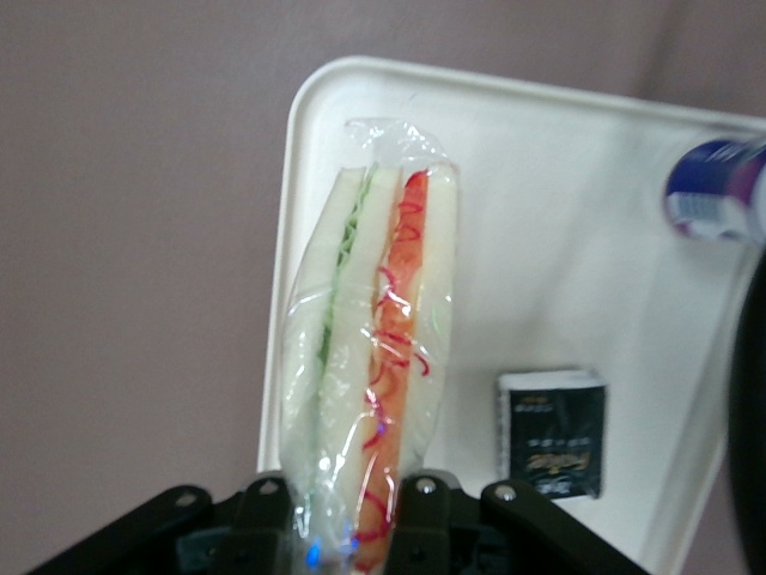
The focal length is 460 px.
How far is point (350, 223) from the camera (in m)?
0.155
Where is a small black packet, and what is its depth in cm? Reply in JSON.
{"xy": [552, 410], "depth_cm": 24.1}
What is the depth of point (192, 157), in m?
0.240
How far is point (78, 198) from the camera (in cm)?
24.5
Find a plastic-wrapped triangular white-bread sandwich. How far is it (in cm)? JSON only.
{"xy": [365, 336], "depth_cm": 13.2}
